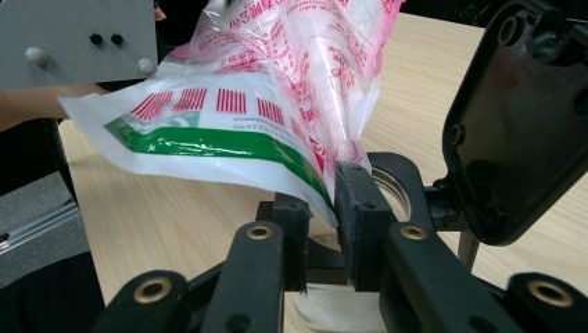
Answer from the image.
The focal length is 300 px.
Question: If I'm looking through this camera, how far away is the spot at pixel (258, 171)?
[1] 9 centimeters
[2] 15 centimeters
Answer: [1]

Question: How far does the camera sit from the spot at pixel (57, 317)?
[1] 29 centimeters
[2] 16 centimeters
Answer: [1]

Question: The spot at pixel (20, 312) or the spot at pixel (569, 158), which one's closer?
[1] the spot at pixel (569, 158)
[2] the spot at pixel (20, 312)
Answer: [1]

